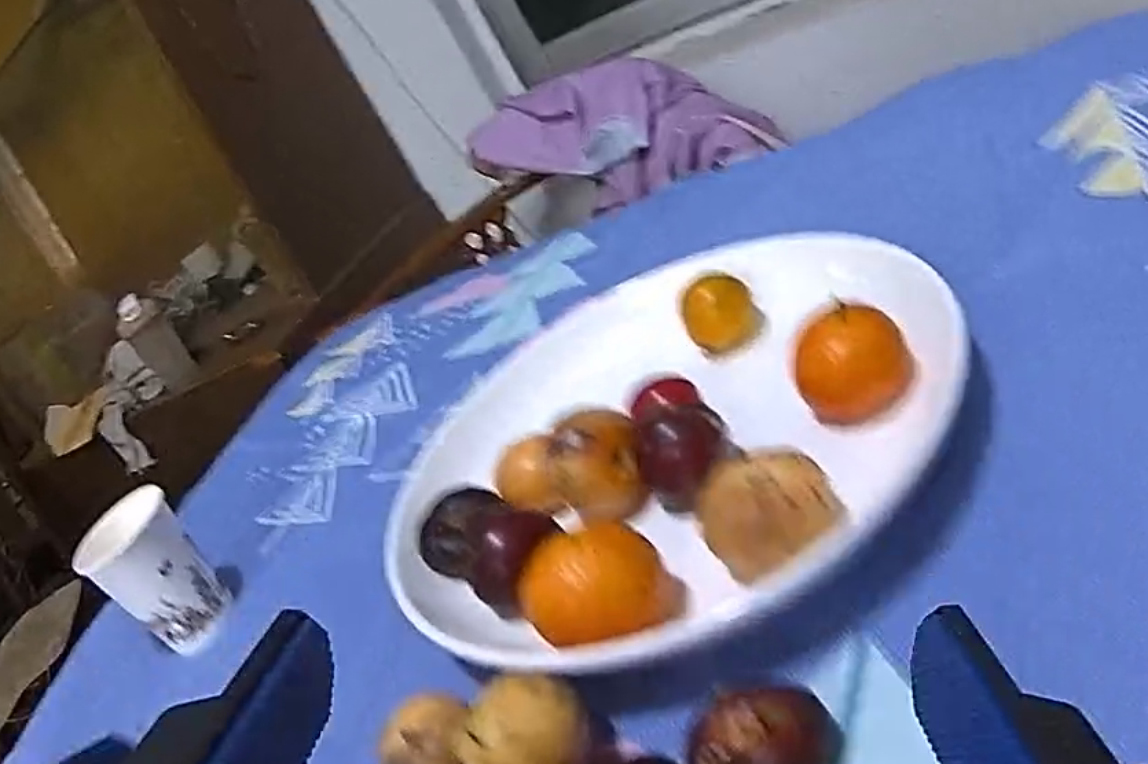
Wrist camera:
Operator: In this photo, with respect to the white oval plate at [623, 340], does the orange fruit at [853, 364] appear left or right?
Robot: right
Operator: If the gripper picked up the white oval plate at [623, 340], would it bring it closer to the camera or farther from the camera to place it at the orange fruit at [853, 364]?
Robot: closer
Operator: Is the orange fruit at [853, 364] more than 6 cm wide from edge to edge? Reply YES or NO.
Robot: NO.
